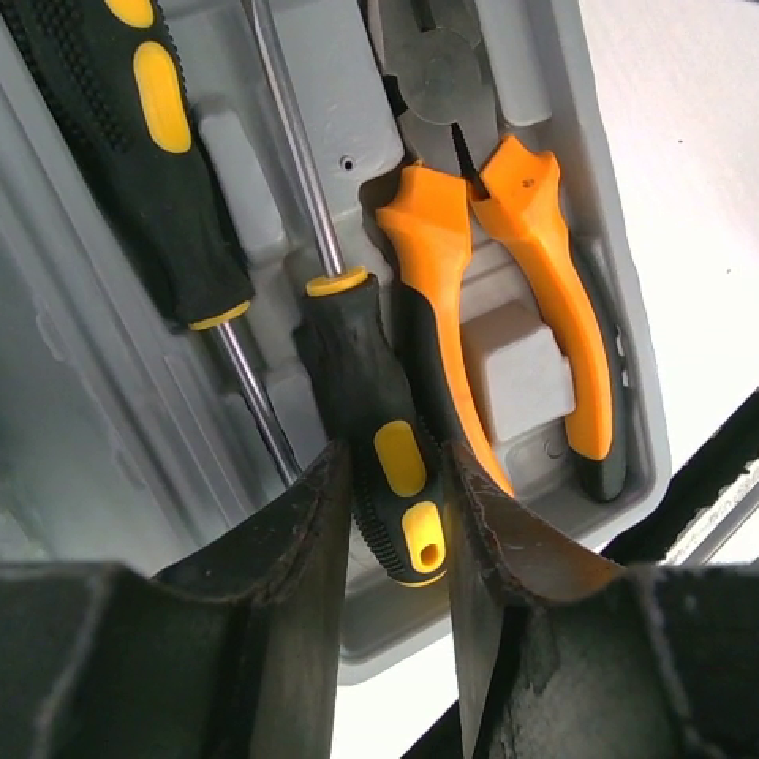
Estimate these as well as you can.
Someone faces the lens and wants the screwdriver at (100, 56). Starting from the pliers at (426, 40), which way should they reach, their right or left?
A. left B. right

B

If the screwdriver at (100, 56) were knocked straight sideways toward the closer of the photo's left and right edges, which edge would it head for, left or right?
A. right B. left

B

